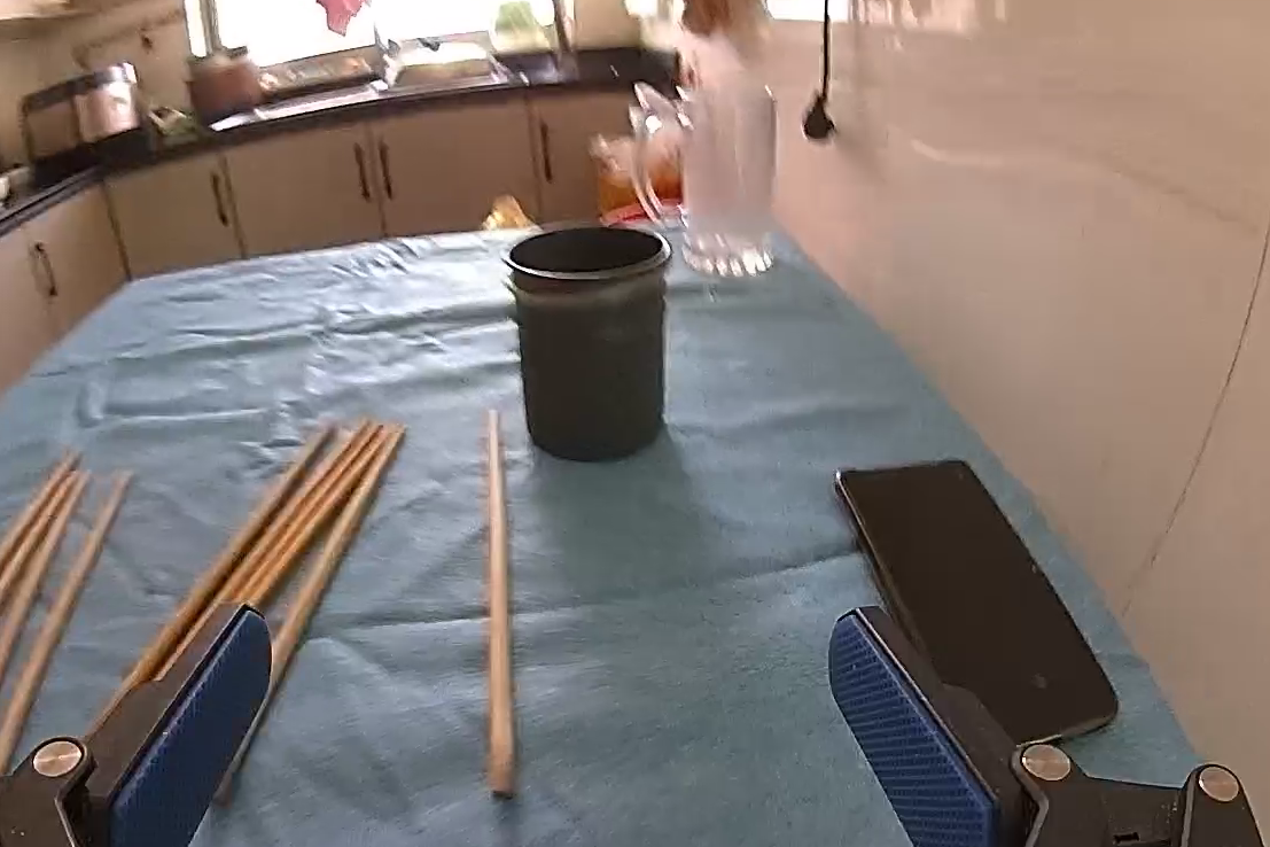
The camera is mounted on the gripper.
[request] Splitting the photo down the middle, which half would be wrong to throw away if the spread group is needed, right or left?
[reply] left
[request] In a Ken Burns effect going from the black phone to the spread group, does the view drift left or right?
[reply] left
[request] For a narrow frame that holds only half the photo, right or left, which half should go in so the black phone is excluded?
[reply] left
